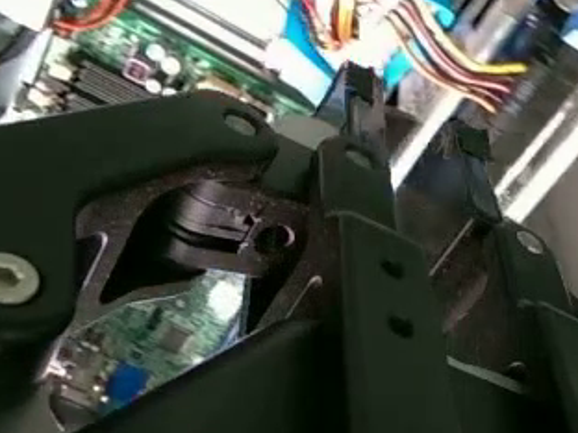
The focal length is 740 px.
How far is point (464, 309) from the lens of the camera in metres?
0.121

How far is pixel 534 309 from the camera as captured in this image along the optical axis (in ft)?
0.323

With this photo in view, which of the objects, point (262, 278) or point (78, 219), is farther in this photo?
point (262, 278)

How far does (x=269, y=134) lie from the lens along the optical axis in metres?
0.113

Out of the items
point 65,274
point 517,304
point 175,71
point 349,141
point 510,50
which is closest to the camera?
point 65,274

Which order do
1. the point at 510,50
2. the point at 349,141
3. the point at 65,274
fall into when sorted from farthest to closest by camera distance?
the point at 510,50
the point at 349,141
the point at 65,274

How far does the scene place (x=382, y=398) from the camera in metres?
0.071

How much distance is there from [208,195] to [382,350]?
4.1 centimetres

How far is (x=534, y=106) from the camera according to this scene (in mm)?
211

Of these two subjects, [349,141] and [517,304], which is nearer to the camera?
[517,304]

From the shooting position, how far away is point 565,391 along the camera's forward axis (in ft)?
0.274

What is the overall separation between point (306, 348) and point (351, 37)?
236mm

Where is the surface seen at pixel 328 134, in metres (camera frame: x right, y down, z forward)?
(0.007, -0.015, 0.130)

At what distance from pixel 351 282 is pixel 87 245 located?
3.2 centimetres

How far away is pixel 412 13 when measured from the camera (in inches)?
7.79

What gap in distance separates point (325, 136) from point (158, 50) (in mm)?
250

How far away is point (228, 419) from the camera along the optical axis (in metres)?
0.072

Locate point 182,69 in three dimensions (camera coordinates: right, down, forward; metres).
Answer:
(-0.052, -0.073, 0.368)

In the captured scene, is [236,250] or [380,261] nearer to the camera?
[380,261]

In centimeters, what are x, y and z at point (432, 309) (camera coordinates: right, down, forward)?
(1.7, 1.1, 8.7)

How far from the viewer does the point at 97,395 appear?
0.492m

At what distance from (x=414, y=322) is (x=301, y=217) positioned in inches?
1.35
